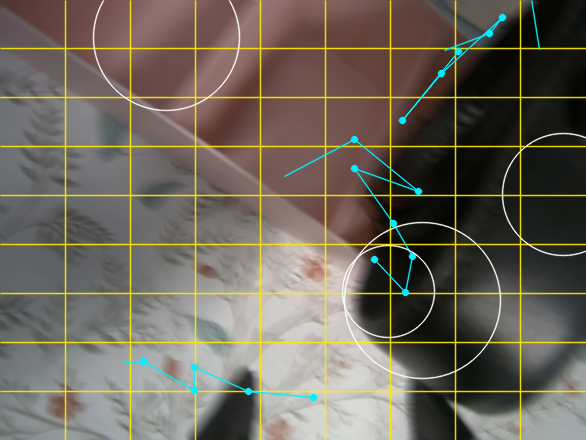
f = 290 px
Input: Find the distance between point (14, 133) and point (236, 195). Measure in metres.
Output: The actual distance between point (14, 133) and point (236, 195) is close to 0.113 meters.
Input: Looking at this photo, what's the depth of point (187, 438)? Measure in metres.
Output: The estimated depth of point (187, 438) from the camera is 0.163 meters.
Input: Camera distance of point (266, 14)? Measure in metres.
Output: Point (266, 14) appears at a camera distance of 0.146 meters.
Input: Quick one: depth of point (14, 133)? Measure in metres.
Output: From the lens, point (14, 133) is about 0.167 meters away.
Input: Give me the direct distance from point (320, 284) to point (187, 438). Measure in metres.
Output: A string stretched from point (320, 284) to point (187, 438) would measure 0.105 meters.
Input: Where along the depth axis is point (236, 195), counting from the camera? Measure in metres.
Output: From the viewpoint of this photo, point (236, 195) is 0.167 meters away.
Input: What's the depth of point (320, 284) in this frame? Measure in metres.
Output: Measured from the camera, point (320, 284) is 0.182 meters away.
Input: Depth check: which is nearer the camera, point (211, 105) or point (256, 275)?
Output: In the depth comparison of point (211, 105) and point (256, 275), the closer one is point (211, 105).
